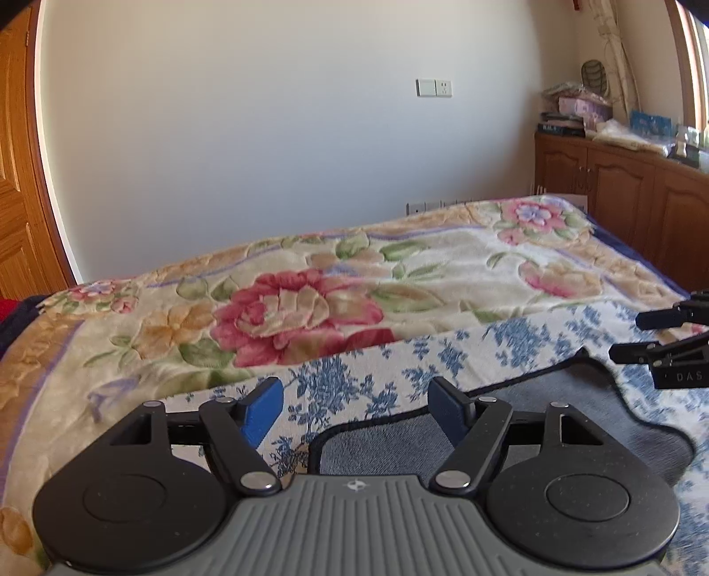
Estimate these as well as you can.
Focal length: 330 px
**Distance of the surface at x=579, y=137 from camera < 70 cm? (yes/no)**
no

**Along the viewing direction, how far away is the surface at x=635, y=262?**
51.4 cm

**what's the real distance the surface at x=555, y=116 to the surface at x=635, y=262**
117.1 cm

